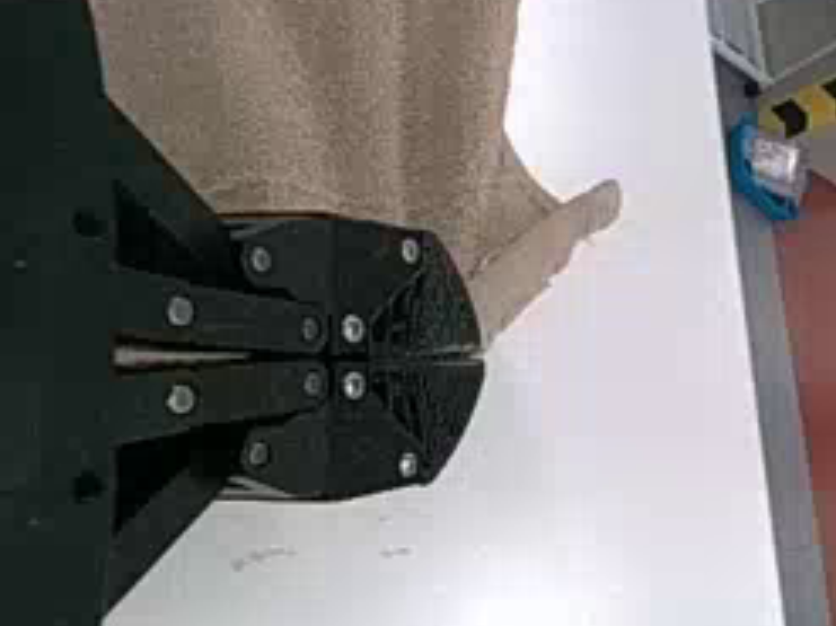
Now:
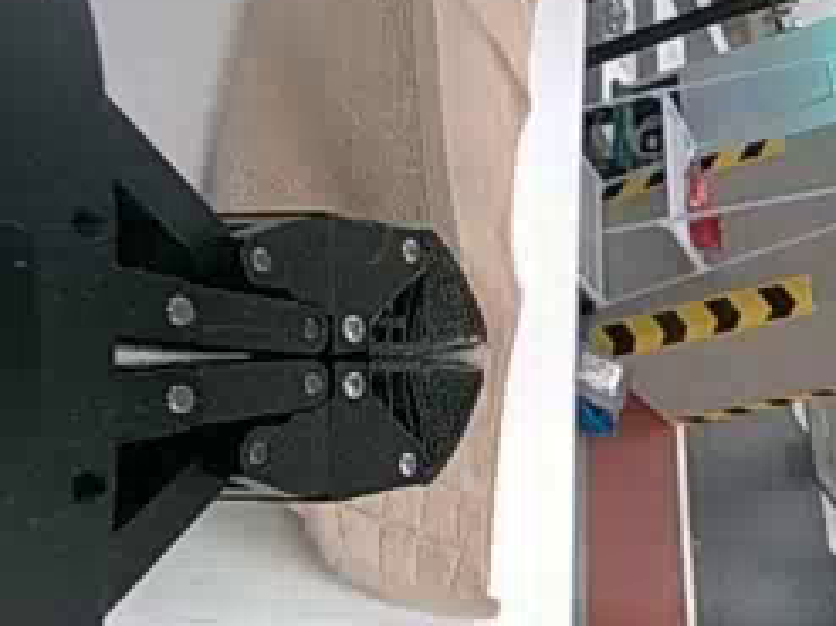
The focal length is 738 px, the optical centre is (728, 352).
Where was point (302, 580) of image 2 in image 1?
[486, 484]
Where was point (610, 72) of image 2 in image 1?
out of view
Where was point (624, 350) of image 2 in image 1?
[796, 129]
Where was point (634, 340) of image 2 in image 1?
[806, 116]
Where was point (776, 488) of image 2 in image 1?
out of view
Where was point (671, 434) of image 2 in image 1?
out of view
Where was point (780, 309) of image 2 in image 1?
out of view
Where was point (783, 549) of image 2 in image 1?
out of view
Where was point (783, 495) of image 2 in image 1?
out of view
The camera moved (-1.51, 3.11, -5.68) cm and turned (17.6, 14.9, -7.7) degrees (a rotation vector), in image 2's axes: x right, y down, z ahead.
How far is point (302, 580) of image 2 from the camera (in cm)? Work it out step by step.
Same point in image 1: (486, 484)
Lens distortion: small
Corrected for the turn = (486, 484) rotated by (-17.6, -14.9, 7.7) degrees = (163, 721)
Parallax in y = 721 - 580 = 141 px
Pixels from centre = 721 - 352 = 369 px
Depth = (focal length * move down - pixels from centre * move ahead) / parallax = (738 * 3.11 - 369 * (-5.68)) / 141 = (2295.18 - (-2095.92)) / 141 = 4391.1 / 141 = 31.1 cm
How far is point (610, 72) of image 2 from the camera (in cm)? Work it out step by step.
Same point in image 1: out of view, so can't triangulate
Estimated depth ~ 321.6 cm
